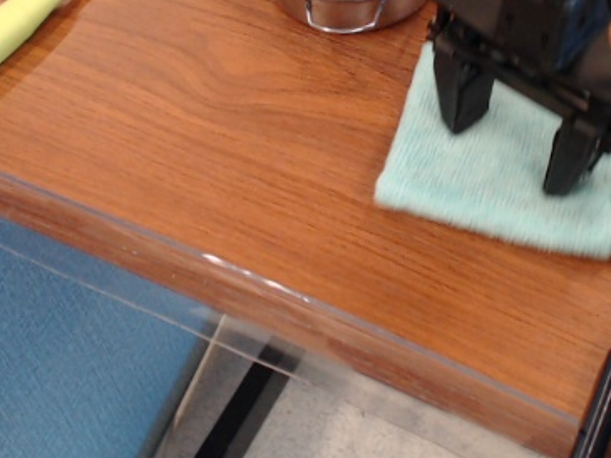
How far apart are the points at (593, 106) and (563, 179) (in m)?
0.04
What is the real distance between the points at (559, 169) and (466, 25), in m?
0.07
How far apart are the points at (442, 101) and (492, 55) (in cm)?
3.5
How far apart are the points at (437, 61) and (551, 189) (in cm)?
7.2
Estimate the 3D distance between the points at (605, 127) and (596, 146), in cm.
1.0
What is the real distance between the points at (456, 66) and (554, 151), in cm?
5.7
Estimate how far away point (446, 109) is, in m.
0.45
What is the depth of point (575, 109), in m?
0.40
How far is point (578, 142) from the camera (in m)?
0.40
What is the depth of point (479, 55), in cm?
42.3
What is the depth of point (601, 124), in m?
0.39
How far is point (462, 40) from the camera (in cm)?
42.5
